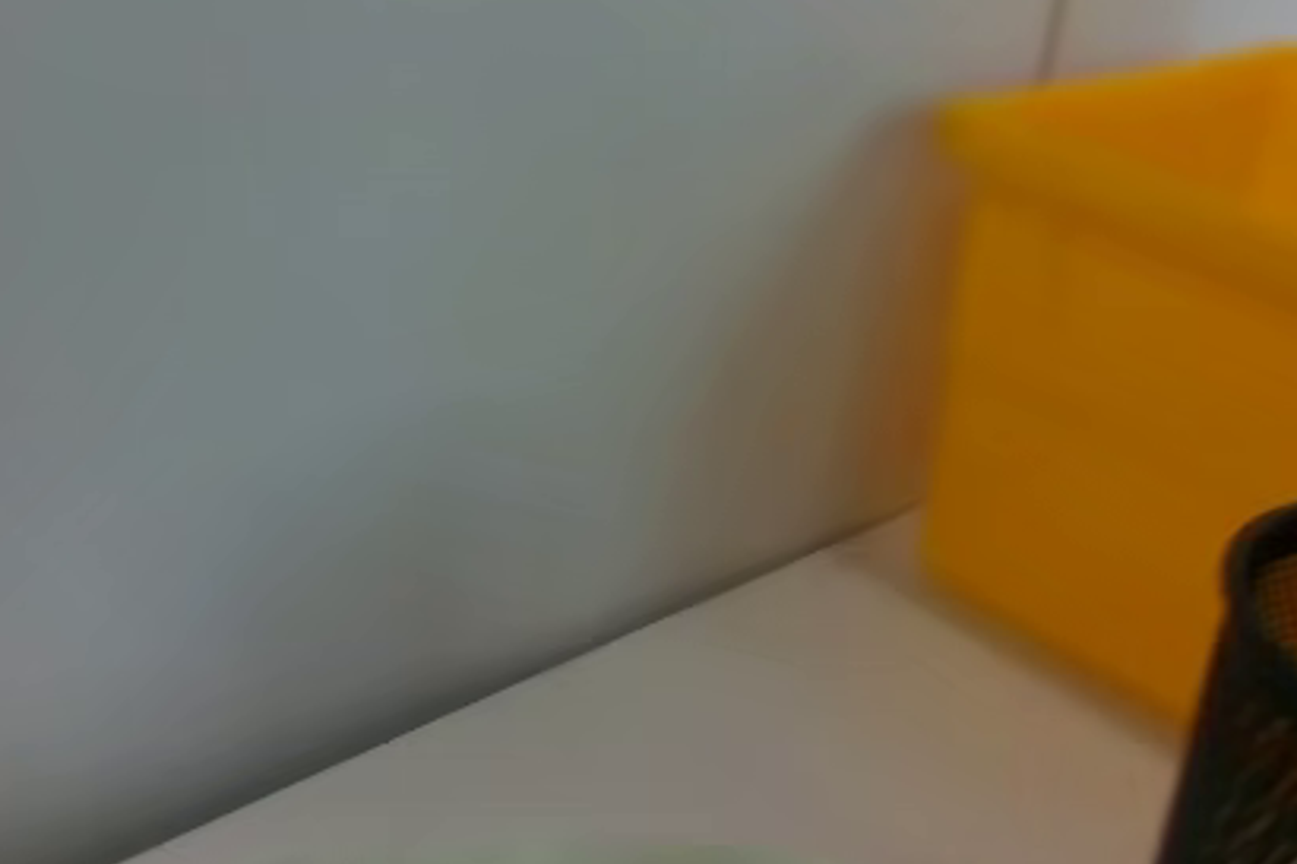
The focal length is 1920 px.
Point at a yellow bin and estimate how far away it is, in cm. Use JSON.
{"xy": [1181, 264], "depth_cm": 39.9}
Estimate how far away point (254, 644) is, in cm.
36.9
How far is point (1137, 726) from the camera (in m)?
0.415
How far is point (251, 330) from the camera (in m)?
0.339
